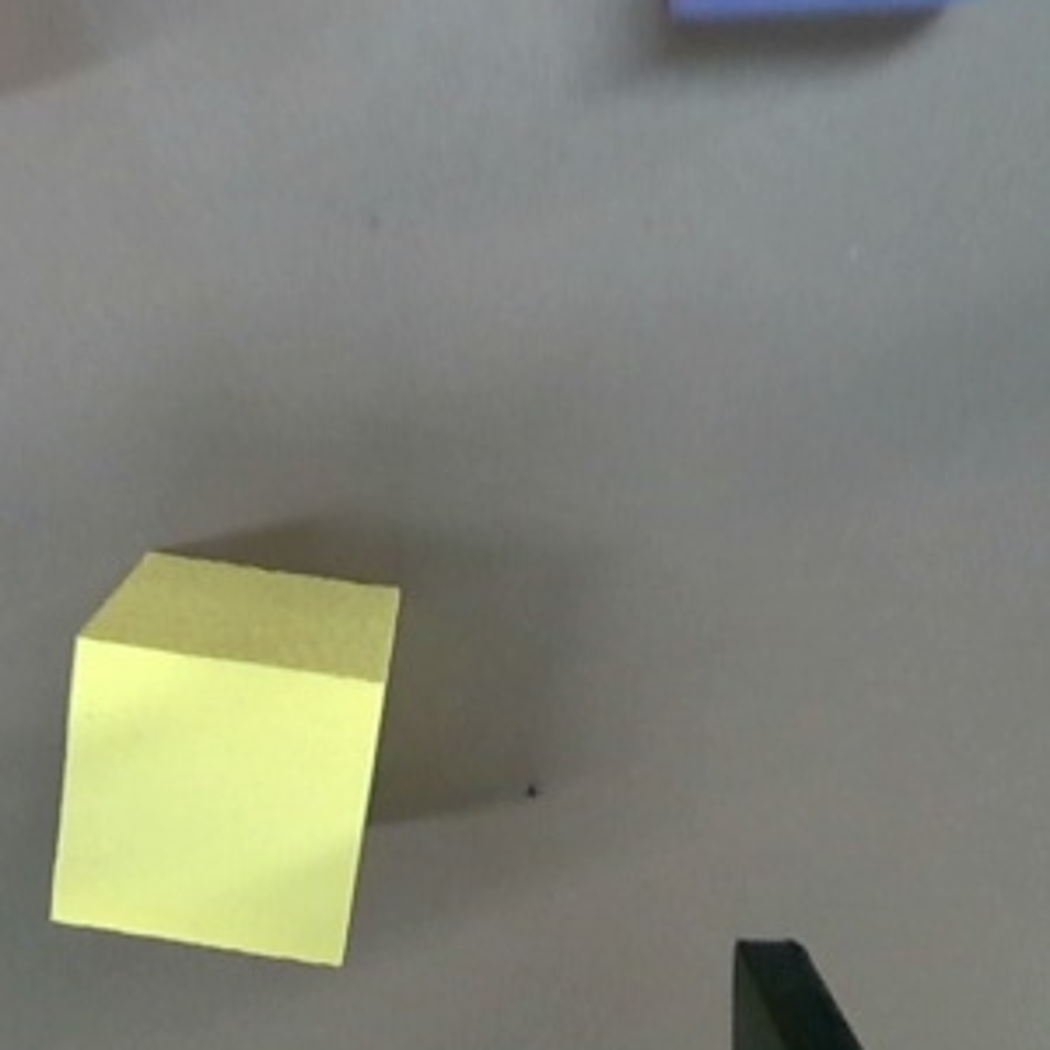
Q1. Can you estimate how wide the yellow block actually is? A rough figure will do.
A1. 60 mm

